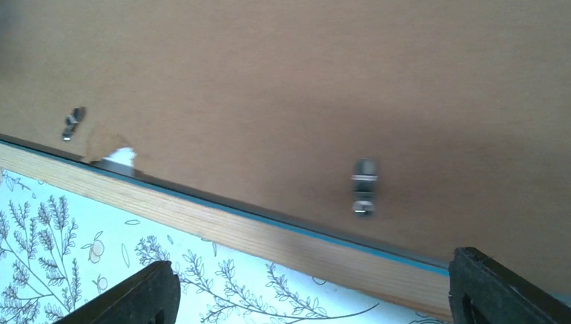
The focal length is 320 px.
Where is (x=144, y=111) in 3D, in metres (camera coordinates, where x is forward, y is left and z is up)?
(0.186, 0.081, 0.029)

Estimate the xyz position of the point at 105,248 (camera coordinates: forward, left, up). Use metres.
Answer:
(0.185, 0.104, -0.050)

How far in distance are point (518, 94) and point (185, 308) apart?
17.8 cm

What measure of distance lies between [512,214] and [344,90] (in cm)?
8.4

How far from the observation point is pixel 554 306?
60 millimetres

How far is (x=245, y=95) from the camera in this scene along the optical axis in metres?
0.163

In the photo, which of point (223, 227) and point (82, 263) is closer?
point (223, 227)

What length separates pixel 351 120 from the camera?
0.467ft

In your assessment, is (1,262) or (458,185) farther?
(1,262)

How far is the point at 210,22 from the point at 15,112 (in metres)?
0.164

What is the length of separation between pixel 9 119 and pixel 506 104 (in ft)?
0.999

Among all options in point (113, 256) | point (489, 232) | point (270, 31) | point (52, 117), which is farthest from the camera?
point (52, 117)

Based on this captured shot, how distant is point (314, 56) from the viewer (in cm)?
15.2

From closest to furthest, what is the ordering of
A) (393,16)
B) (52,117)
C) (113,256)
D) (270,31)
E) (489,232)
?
(489,232) < (393,16) < (270,31) < (113,256) < (52,117)

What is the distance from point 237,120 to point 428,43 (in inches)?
3.74

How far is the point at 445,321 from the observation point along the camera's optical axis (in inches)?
4.70

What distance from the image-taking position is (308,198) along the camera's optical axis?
0.145m

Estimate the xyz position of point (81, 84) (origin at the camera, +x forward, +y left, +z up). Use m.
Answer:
(0.208, 0.132, 0.050)

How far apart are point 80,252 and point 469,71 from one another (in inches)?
8.95

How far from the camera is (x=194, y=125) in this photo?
0.173 meters

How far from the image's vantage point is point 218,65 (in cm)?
17.1

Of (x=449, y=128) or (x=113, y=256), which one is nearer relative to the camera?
(x=449, y=128)

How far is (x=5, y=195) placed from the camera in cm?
22.4
